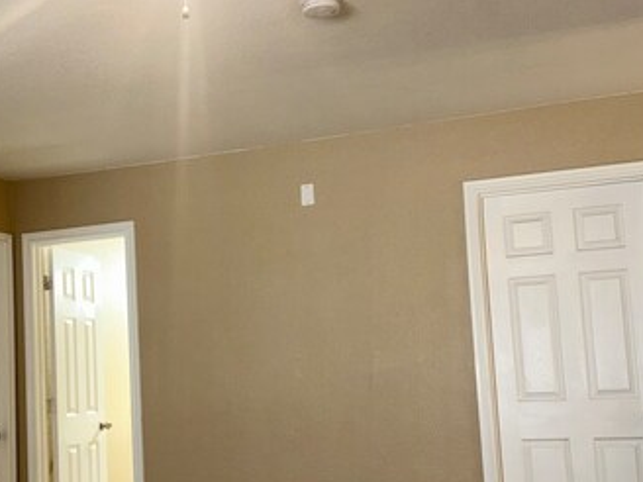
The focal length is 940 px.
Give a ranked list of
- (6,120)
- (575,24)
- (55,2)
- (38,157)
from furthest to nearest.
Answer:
(38,157) → (6,120) → (575,24) → (55,2)

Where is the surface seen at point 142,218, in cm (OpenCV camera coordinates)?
(-98, -12, 508)

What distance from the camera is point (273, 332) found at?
4.78 metres

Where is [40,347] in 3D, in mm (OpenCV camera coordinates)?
(-1596, 606, 5168)

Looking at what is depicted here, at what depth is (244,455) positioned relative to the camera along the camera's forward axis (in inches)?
186

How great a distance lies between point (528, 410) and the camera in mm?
4427

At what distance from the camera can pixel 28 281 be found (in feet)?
17.1

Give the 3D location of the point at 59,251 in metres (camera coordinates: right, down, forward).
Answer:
(-1.55, 0.06, 5.41)

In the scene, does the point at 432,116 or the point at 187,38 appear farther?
the point at 432,116

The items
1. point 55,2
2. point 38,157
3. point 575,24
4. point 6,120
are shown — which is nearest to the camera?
point 55,2

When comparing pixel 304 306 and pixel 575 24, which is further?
pixel 304 306

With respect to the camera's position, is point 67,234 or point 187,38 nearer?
point 187,38

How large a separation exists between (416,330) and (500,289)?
0.44 m

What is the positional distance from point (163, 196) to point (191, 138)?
55 centimetres

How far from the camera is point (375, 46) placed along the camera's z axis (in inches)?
138

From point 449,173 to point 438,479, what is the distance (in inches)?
57.3

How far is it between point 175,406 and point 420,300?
1.41 m

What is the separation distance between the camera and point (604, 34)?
3.56 m

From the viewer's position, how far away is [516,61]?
3803mm

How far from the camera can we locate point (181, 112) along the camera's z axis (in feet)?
13.7

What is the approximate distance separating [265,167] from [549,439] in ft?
6.33

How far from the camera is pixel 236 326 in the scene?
15.9 feet

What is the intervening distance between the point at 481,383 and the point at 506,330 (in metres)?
0.28
